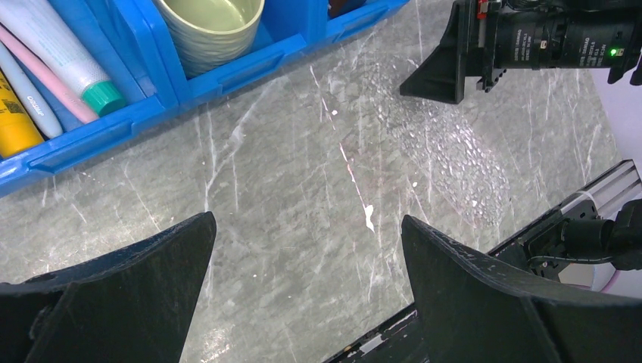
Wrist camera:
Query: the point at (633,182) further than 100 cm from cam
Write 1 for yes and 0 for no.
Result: 0
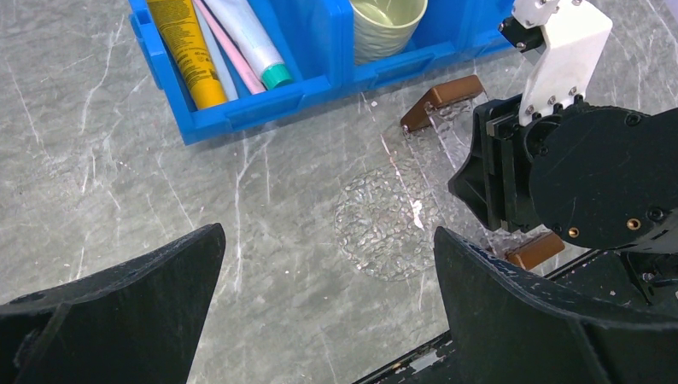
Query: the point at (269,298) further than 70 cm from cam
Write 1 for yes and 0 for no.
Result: 0
